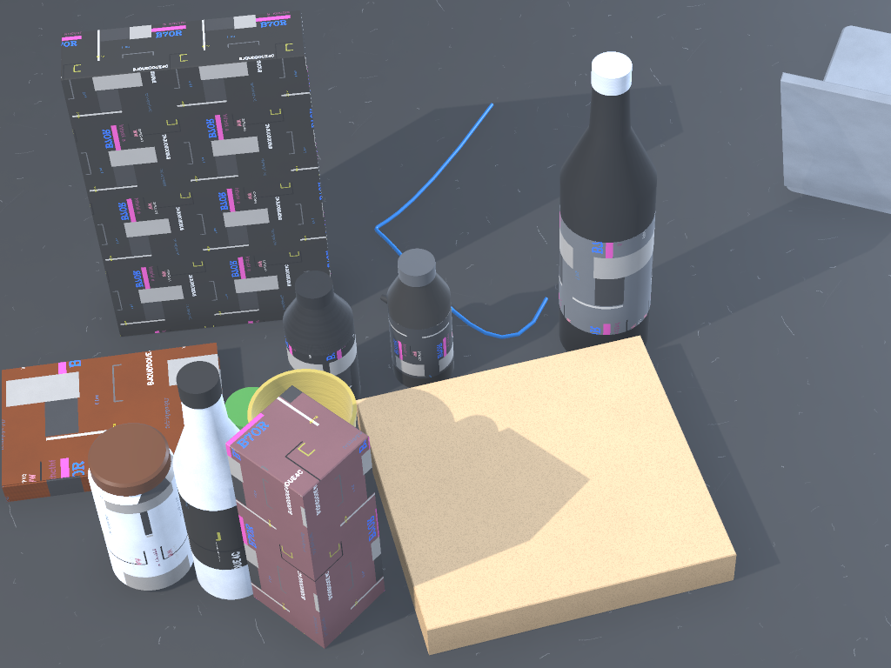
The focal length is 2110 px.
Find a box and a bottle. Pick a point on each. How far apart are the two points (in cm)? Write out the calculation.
Box: pixel (198, 167), depth ≈ 166.8 cm
Bottle: pixel (321, 330), depth ≈ 166.8 cm
Difference in the image plane ≈ 16.1 cm
Depth difference = 166.8 − 166.8 = 0.0 cm
Distance = √(difference in the image plane² + depth difference²) = √(16.1² + 0.0²) = 16.1 cm
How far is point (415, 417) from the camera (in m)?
1.692
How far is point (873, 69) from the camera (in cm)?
197.7
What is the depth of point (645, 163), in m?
1.628
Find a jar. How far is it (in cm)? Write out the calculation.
Position in the image: (139, 506)
Edges: (98, 514), (179, 499)
Apparent span = √((179 − 98)² + (514 − 499)²) = 82 px
Actual span ≈ 6.1 cm
Depth = focal length × actual span / apparent span = 2110 × 6.1 / 82 = 157.0 cm
